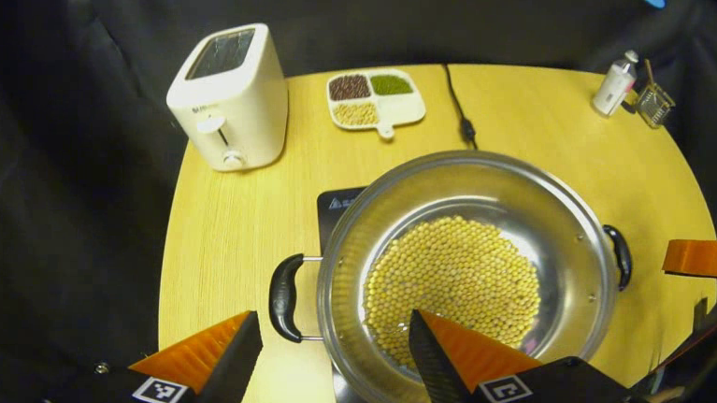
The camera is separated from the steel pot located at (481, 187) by 11.6 inches.
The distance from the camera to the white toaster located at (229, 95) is 11.9 inches.
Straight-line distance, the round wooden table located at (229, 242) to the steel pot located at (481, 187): 12.3 inches.
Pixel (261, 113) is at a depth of 13.6 inches.
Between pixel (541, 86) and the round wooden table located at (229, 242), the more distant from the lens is pixel (541, 86).
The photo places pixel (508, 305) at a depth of 10.5 inches.
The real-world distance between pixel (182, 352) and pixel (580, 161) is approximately 22.7 inches.
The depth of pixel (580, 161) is 16.1 inches.
